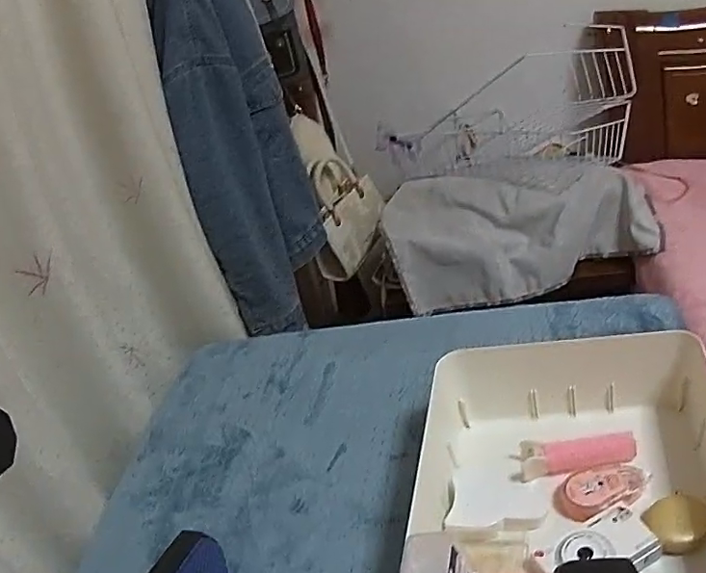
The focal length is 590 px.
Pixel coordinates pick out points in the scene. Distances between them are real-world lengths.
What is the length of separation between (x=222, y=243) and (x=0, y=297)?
0.447m

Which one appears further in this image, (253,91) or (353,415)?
(253,91)

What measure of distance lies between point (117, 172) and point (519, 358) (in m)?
0.583

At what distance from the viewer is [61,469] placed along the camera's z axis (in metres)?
0.592

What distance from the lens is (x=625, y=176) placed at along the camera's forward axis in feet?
3.460

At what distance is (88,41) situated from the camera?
0.675 m

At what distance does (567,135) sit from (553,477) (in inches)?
42.85

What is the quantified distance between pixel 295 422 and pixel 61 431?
0.288m

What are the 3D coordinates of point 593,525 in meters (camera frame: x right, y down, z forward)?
(0.184, 0.185, 0.406)

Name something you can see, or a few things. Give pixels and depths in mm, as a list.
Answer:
- pink roller (588, 451): 474 mm

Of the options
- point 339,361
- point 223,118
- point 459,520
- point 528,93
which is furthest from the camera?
point 528,93

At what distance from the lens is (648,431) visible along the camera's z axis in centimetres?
49.1

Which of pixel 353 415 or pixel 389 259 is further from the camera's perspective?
pixel 389 259

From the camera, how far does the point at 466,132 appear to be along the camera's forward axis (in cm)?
146.2

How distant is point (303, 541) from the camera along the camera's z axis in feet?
1.670

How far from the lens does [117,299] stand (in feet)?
2.637

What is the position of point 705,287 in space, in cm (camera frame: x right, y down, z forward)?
(57.2, -1.1, 85.0)

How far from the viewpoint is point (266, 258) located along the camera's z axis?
40.30 inches
